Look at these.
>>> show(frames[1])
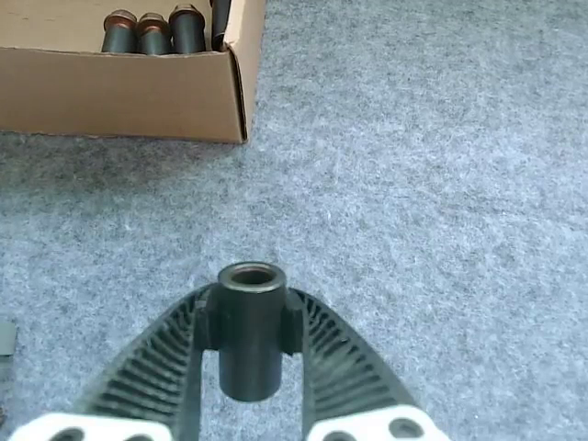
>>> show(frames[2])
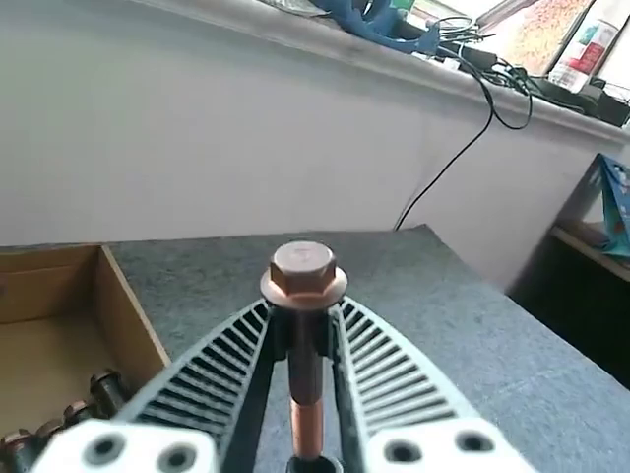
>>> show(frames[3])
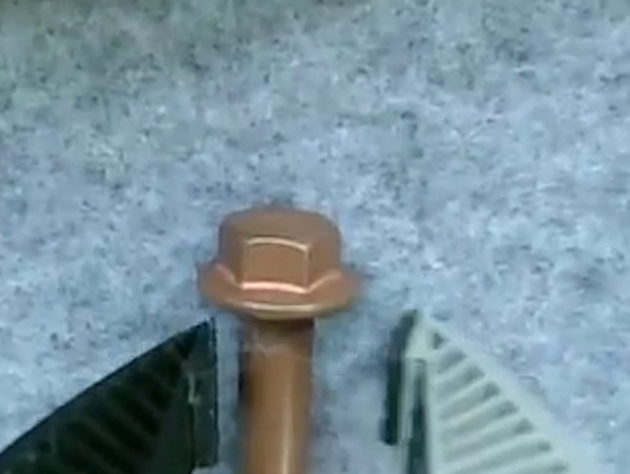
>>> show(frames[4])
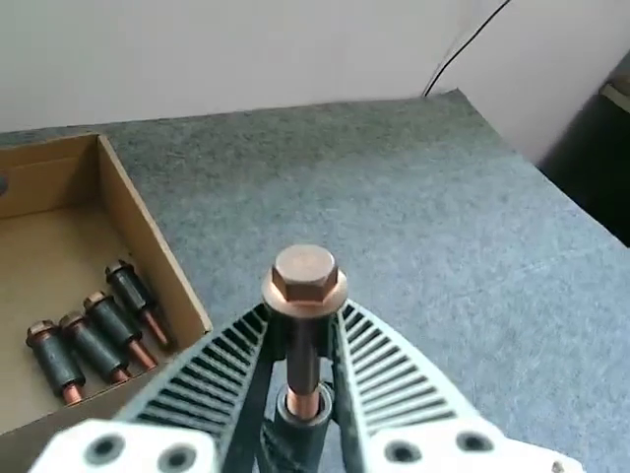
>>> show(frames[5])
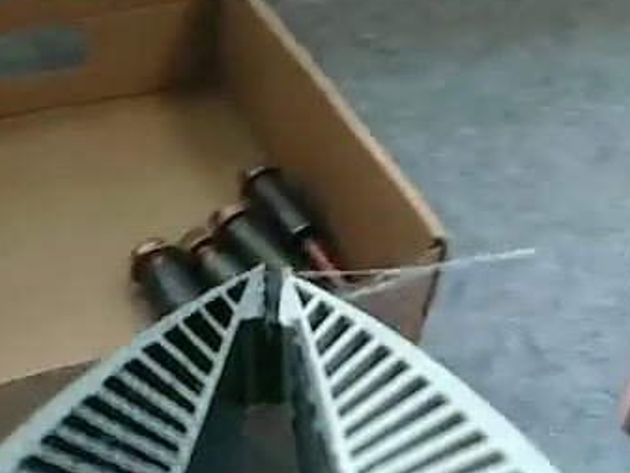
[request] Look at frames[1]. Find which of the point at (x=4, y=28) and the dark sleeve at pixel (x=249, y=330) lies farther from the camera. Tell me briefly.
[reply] Probably the point at (x=4, y=28).
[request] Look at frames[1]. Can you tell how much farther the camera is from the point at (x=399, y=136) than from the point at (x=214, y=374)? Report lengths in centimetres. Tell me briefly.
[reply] Close to 4 cm.
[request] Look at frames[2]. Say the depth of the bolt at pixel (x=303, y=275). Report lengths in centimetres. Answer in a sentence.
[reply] The camera is 11 cm from the bolt at pixel (x=303, y=275).
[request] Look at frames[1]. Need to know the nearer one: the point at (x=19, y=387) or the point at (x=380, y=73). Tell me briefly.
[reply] The point at (x=19, y=387), it seems.
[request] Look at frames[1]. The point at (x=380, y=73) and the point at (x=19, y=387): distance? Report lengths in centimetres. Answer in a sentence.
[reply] My estimate is 23 cm.
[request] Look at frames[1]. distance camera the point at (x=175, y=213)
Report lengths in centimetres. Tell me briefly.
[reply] Approximately 21 cm.
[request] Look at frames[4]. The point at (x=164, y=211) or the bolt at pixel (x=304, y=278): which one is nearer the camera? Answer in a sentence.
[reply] The bolt at pixel (x=304, y=278) is closest.
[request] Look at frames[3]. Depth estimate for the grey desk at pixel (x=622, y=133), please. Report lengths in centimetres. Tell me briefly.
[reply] 12 cm from the camera.
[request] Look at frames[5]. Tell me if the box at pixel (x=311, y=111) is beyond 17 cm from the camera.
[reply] yes
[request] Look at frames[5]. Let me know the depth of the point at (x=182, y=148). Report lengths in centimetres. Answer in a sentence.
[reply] The point at (x=182, y=148) sits about 36 cm away.
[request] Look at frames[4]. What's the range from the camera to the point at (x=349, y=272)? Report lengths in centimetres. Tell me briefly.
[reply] Approximately 39 cm.
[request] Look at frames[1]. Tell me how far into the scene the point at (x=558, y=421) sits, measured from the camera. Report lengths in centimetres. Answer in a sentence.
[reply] The depth is 17 cm.
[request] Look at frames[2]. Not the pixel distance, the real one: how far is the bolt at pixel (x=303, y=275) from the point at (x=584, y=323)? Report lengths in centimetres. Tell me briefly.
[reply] Roughly 124 cm in a straight line.
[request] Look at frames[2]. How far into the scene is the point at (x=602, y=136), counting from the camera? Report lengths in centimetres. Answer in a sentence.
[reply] It's 88 cm away.
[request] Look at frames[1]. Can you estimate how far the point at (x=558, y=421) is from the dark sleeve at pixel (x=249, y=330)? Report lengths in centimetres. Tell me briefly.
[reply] About 14 cm.
